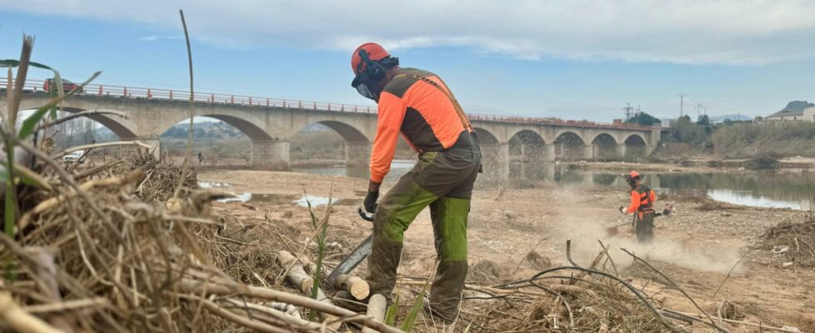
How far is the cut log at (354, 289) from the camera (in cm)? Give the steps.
Edges: (338, 276), (368, 296)
Actual span ~ 22.4 cm
Span in pixels = sqrt((368 - 338)**2 + (296 - 276)**2) = 36 px
Focal length ~ 500 px
Depth = focal length * actual span / span in pixels = 500 * 22.4 / 36 = 311.1 cm
